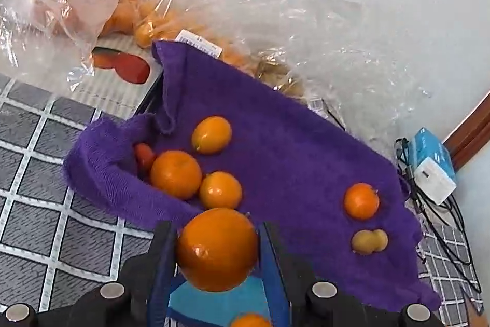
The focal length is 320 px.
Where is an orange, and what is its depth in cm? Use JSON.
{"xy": [217, 250], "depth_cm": 10.7}
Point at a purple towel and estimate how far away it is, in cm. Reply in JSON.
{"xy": [295, 166], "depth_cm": 34.6}
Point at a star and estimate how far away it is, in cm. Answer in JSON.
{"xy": [206, 311], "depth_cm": 20.3}
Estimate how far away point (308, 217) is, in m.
0.305
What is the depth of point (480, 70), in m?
0.485
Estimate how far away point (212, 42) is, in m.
0.373
